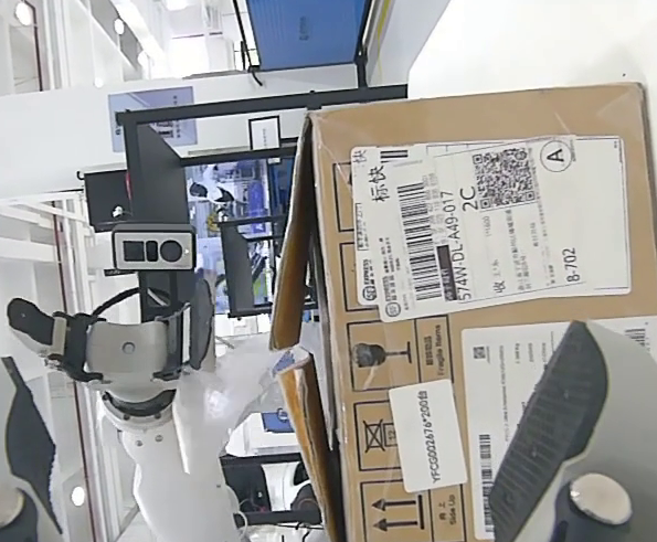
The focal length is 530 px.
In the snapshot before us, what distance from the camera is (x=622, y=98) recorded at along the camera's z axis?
0.266m

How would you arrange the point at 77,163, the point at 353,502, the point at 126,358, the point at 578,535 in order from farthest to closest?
1. the point at 77,163
2. the point at 126,358
3. the point at 353,502
4. the point at 578,535

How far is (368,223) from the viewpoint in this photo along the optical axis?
0.842 feet

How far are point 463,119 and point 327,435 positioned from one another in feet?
0.574

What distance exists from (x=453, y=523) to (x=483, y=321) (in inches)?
3.78

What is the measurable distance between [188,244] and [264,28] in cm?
430.1

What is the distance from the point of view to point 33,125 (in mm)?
3992

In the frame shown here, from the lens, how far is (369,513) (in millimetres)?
250

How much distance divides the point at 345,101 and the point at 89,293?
5.563 m

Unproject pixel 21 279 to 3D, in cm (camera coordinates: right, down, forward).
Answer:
(-324.1, 13.5, 549.7)

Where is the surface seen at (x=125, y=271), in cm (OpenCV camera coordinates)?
(-16.1, 0.4, 41.6)

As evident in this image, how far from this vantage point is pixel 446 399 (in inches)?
9.95

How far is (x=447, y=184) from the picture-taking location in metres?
0.258

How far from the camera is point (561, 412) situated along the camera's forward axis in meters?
0.089

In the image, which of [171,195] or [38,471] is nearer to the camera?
[38,471]

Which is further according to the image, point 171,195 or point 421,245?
point 171,195

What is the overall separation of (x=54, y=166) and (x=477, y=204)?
14.414 ft

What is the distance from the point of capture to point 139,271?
418mm

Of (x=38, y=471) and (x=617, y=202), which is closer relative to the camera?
(x=38, y=471)

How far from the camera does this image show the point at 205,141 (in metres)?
4.345

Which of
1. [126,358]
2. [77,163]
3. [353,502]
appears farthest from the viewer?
[77,163]

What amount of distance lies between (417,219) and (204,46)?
648.8 cm

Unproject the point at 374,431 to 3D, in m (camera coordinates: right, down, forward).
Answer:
(0.021, 0.078, 0.252)
